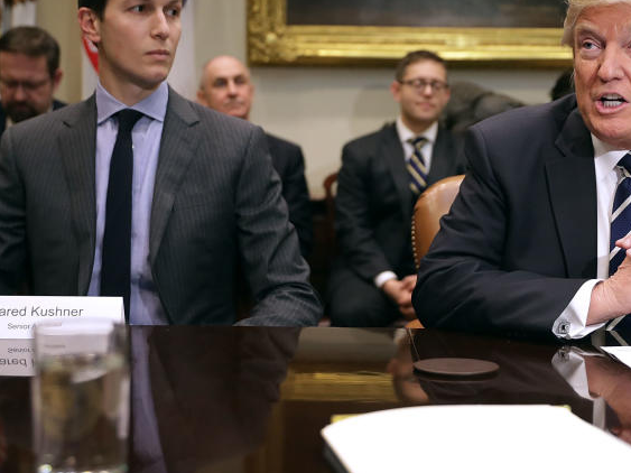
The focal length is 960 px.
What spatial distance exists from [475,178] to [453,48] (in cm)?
343

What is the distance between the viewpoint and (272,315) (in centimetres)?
216

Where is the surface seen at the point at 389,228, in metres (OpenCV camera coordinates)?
(0.35, -0.04, 4.60)

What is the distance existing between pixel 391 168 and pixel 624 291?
3.04 metres

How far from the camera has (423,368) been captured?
4.47ft

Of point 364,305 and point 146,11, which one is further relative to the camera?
point 364,305

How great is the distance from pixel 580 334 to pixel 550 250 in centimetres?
33

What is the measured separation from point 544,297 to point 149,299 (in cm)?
103

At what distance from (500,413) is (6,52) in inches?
150

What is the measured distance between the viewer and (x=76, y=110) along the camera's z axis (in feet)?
8.03

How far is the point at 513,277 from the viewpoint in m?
1.81

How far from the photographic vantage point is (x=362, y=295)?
4.25m

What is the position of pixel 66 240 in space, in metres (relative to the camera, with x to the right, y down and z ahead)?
(-0.58, 0.01, 2.31)

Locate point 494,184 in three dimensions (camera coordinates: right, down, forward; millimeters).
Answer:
(383, -111, 2037)

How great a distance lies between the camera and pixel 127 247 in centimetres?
228

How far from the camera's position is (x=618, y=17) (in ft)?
6.44

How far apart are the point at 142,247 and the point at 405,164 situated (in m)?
2.53

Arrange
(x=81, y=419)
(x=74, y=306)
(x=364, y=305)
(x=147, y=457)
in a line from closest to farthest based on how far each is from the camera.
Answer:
(x=81, y=419)
(x=147, y=457)
(x=74, y=306)
(x=364, y=305)

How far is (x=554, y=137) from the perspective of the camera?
2.07 metres

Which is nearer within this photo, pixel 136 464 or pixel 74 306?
pixel 136 464

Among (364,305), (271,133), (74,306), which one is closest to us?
(74,306)

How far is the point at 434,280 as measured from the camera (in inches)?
74.5

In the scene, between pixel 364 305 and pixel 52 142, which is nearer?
pixel 52 142
